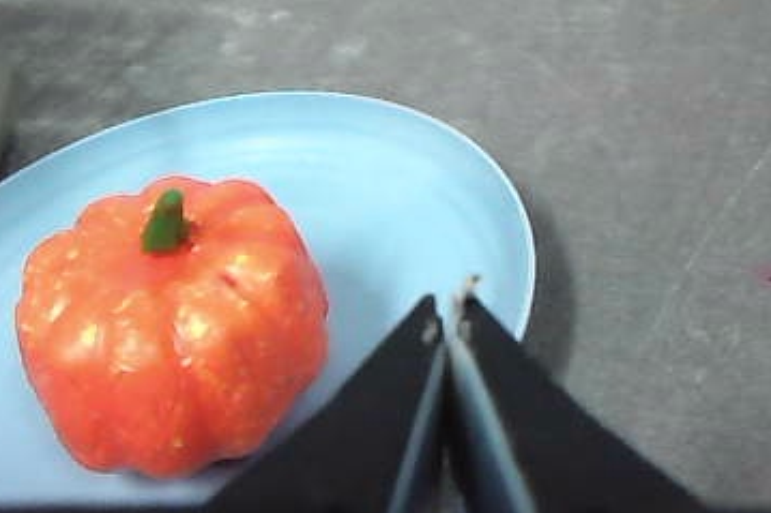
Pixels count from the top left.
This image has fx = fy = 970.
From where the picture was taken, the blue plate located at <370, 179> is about 34 cm away.
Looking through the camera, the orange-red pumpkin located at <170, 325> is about 23 cm away.
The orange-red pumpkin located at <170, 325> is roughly 7 cm across.
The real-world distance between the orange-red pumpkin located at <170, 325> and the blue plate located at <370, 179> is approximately 12 cm.
